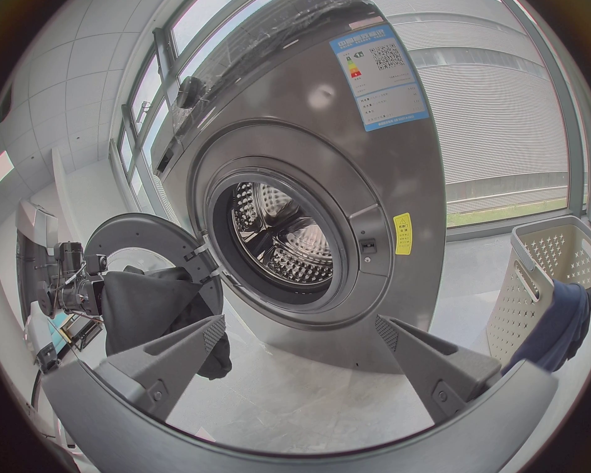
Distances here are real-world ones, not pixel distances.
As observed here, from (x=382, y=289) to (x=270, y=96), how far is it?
1.018 ft

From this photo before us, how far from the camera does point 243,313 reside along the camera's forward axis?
53.9 centimetres

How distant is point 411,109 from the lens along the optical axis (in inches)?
4.24

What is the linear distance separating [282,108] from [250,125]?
56mm

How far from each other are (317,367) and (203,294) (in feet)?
1.49

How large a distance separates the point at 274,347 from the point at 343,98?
78.2cm

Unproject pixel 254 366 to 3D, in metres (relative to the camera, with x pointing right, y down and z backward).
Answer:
(-0.169, 0.530, -0.537)

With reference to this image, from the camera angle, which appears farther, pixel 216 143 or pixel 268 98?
pixel 216 143

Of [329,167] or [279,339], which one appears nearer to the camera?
[329,167]

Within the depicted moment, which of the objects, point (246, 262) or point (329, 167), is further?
point (246, 262)

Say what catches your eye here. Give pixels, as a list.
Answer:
- basket (526, 282)

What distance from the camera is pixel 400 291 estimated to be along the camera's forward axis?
212mm

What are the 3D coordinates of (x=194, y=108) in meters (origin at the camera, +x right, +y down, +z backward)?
(-0.172, -0.217, -0.200)

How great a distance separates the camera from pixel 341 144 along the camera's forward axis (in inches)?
6.26

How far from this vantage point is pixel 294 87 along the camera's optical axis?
14.3cm

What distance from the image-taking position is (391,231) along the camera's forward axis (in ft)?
0.59

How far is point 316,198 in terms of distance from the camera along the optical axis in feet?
0.69

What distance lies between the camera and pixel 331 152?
6.67 inches
